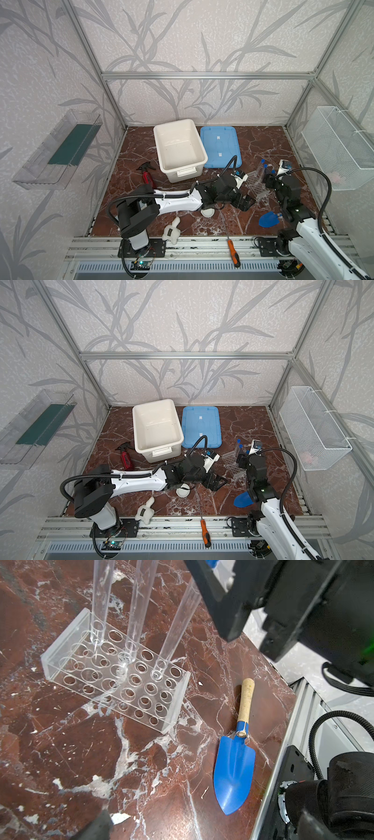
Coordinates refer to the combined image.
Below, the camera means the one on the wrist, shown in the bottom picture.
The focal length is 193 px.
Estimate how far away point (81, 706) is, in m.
0.203
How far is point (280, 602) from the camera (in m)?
0.097
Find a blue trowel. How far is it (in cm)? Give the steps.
Pixel: (233, 771)
Edge pixels: (226, 815), (249, 678)
Span in pixels = √((249 - 226)² + (815 - 678)²) = 139 px
True span ≈ 21.0 cm
Depth = focal length × true span / span in pixels = 193 × 21.0 / 139 = 29.2 cm
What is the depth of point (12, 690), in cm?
17.8
